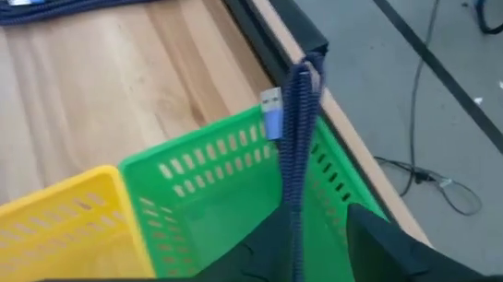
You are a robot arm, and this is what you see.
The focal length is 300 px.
The distance separating the green basket at (x=222, y=194) from the fingertips is 11.3 centimetres.
